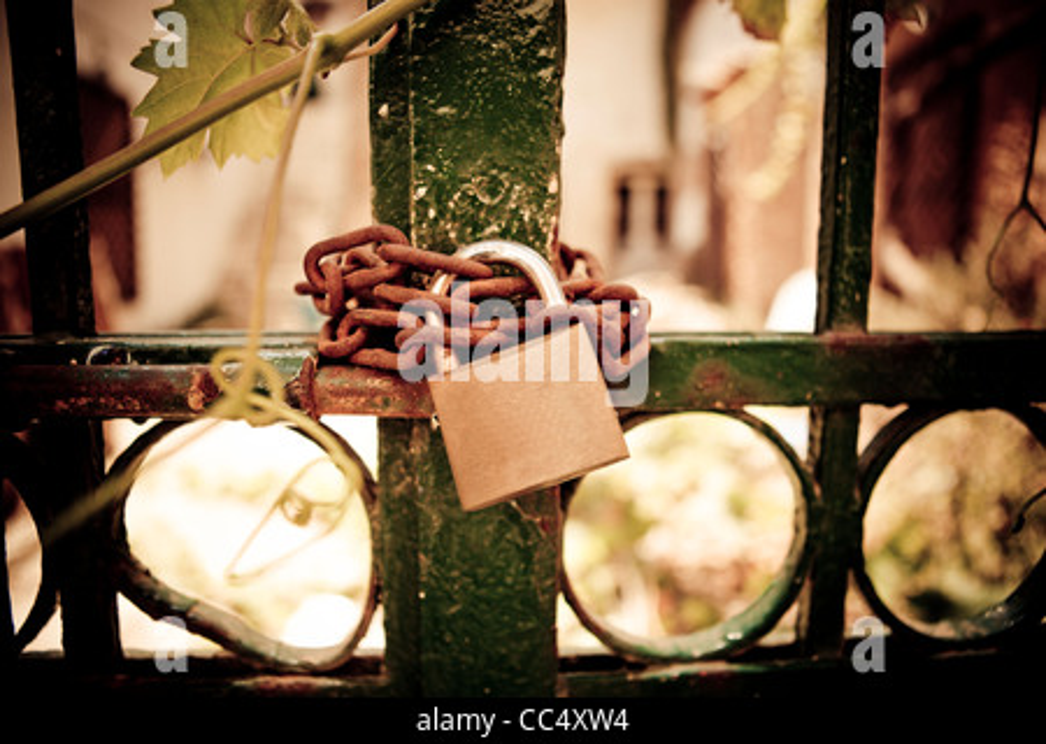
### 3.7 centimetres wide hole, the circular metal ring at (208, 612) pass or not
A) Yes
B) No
B

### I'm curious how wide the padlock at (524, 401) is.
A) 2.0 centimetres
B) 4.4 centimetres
B

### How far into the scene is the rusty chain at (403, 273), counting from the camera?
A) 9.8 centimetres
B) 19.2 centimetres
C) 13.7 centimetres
B

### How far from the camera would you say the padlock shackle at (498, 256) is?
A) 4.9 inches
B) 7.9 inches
B

